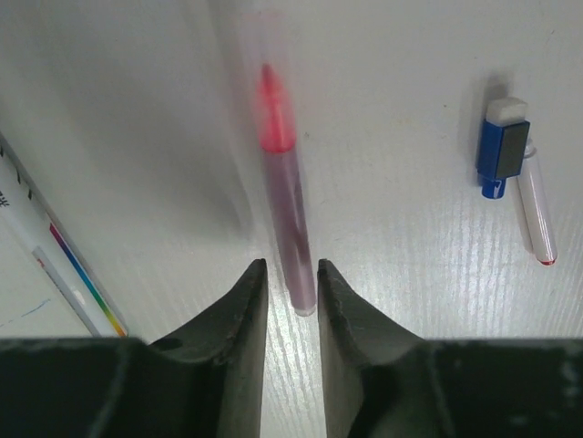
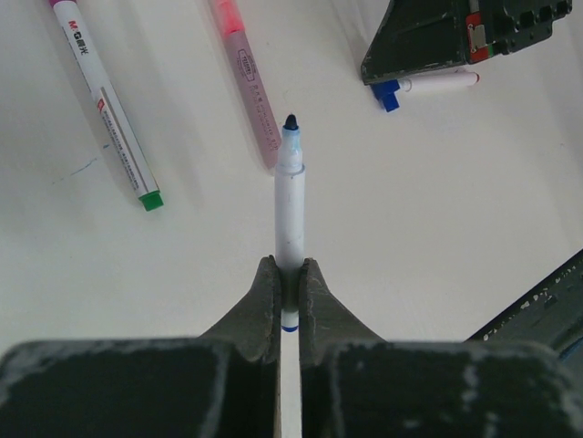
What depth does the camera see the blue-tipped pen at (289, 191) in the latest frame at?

10.9 centimetres.

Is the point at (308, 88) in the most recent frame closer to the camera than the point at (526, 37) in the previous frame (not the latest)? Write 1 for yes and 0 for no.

0

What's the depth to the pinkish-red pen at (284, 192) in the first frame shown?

14.9 centimetres.

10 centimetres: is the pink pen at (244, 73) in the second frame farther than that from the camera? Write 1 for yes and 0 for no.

1

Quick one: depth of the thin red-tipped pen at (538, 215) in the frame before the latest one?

18.1 centimetres.

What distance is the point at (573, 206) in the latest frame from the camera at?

35.1 centimetres.

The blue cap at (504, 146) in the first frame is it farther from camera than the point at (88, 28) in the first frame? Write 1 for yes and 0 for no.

1

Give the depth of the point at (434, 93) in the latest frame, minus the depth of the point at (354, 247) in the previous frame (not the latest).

11.1 centimetres.

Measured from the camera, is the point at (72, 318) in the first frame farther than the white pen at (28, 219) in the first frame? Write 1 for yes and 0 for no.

1

